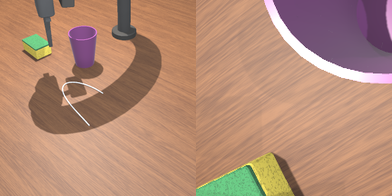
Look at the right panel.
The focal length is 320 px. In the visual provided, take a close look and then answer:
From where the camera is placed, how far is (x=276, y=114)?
0.751ft

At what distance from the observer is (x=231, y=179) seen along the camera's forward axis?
200mm

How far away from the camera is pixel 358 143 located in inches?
8.22

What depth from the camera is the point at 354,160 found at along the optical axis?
21.1 cm

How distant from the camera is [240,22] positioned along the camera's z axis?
235mm

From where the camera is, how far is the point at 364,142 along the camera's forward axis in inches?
8.17

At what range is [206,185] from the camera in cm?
20.9
